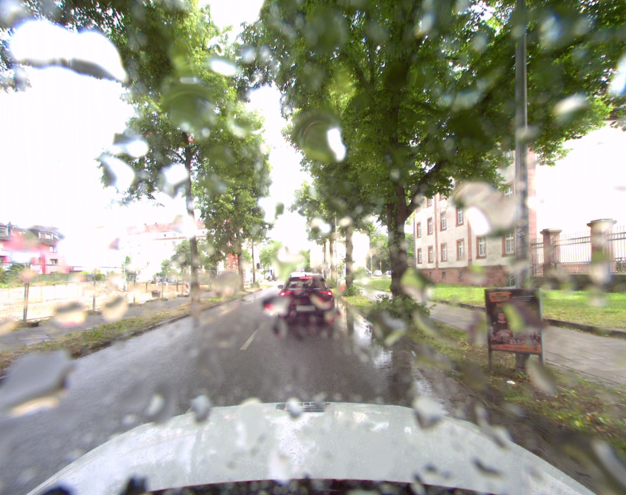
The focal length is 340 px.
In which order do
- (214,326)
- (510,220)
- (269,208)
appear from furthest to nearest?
(269,208), (510,220), (214,326)

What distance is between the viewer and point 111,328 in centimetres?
955

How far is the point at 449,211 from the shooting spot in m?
35.6

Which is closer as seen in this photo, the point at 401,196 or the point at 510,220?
the point at 401,196

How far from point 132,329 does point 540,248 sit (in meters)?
24.7

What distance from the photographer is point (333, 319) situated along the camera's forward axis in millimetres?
9838

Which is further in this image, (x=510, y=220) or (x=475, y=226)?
(x=475, y=226)

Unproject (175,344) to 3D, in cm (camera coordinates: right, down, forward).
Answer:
(-318, 219, 744)

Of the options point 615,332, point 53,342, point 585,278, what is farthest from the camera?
point 585,278

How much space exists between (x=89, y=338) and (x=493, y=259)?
28016 millimetres

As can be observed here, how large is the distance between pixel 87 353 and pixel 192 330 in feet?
9.74

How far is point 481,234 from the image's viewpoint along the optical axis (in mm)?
29579

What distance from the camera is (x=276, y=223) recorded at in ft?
100

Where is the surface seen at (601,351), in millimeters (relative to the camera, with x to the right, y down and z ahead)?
(4899, 1754, 5825)

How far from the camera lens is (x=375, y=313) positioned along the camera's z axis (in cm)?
996

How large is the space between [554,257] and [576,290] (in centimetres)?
422

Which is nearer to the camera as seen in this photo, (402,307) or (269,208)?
(402,307)

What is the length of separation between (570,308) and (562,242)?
1596 cm

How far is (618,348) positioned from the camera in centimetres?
599

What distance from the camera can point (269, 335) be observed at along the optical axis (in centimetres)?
962

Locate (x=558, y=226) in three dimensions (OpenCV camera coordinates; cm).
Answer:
(1638, -130, 2349)

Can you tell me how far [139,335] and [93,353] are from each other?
2.01m

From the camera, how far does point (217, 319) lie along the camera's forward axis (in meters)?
11.9
